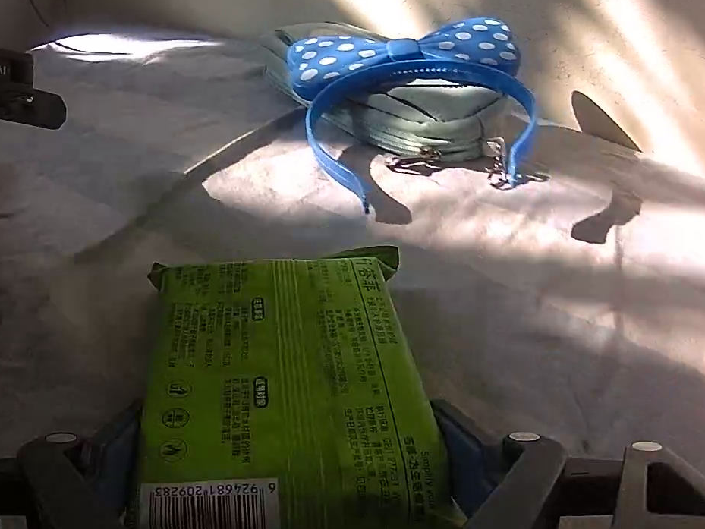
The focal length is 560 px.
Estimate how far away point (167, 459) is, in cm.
11.1
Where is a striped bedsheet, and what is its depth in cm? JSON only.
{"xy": [521, 274], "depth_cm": 22.6}
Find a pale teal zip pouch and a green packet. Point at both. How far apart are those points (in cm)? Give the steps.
Pale teal zip pouch: at (415, 122), depth ≈ 30.0 cm
Green packet: at (286, 373), depth ≈ 13.1 cm
Difference across the image ≈ 12.8 cm
Depth difference = 30.0 - 13.1 = 16.9 cm
Straight-line distance = √(difference across the image² + depth difference²) = √(12.8² + 16.9²) = 21.2 cm
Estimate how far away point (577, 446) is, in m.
0.154
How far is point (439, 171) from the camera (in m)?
0.302
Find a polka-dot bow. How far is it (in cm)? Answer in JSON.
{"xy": [400, 54], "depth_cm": 33.5}
